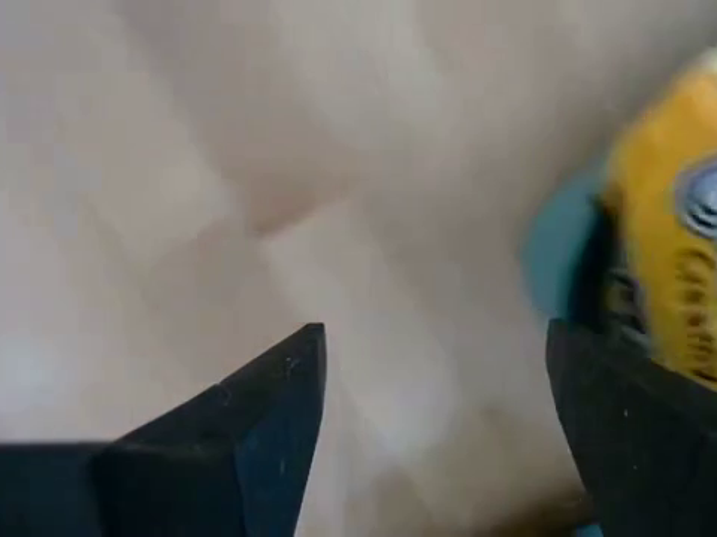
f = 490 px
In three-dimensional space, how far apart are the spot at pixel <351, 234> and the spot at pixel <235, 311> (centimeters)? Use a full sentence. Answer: The estimated distance from the spot at pixel <235, 311> to the spot at pixel <351, 234> is 5.6 centimetres.
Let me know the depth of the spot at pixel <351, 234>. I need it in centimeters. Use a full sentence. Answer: From the viewpoint of this photo, the spot at pixel <351, 234> is 19.1 centimetres away.
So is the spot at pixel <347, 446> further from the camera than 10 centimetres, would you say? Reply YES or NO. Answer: YES
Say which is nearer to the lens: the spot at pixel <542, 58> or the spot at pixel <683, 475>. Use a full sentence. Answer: Checking the spot at pixel <542, 58> against the spot at pixel <683, 475>, the one with less depth is the spot at pixel <683, 475>.
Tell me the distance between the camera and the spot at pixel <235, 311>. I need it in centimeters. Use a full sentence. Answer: In this image, the depth of the spot at pixel <235, 311> is roughly 19.9 centimetres.
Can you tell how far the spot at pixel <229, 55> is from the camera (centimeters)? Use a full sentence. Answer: The range from the camera to the spot at pixel <229, 55> is 17.8 centimetres.
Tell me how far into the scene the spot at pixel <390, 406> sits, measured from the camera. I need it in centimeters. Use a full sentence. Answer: Measured from the camera, the spot at pixel <390, 406> is 20.6 centimetres away.
